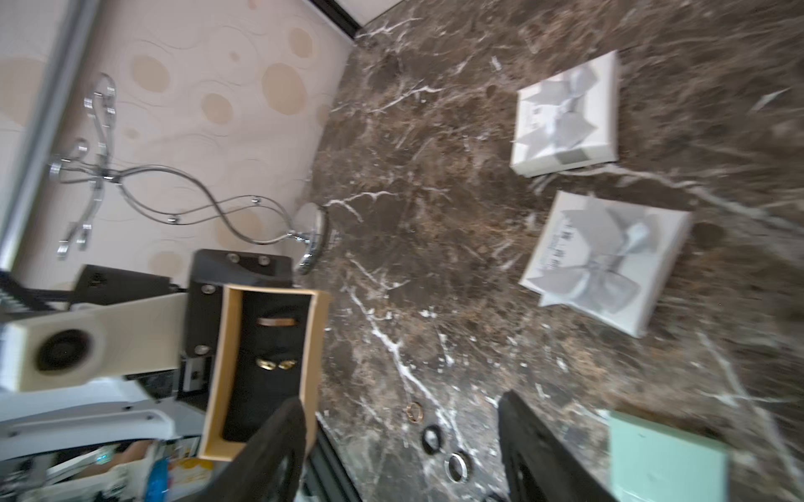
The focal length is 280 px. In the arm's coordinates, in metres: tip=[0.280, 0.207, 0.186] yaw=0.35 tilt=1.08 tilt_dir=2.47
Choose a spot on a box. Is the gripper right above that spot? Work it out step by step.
Box: pixel (565, 134)
Spot straight below the gripper: (567, 392)
Gap right in the image ≈ 0.046 m
Gap up in the image ≈ 0.172 m
Image right, in the arm's axes = (cos(yaw), sin(yaw)) = (cos(0.35), sin(0.35)) = (0.939, 0.343)
Image up, in the arm's axes = (-sin(yaw), cos(yaw)) = (-0.343, 0.939)
Move = gap right × image right + gap up × image up = 0.046 × (0.939, 0.343) + 0.172 × (-0.343, 0.939) = (-0.016, 0.177) m
Target = tip + move = (0.280, 0.207) + (-0.016, 0.177) = (0.264, 0.384) m
Distance to move = √((-0.016)² + 0.177²) = 0.178 m
Lined up (within 0.02 m)? 0.178 ≥ 0.02, so no
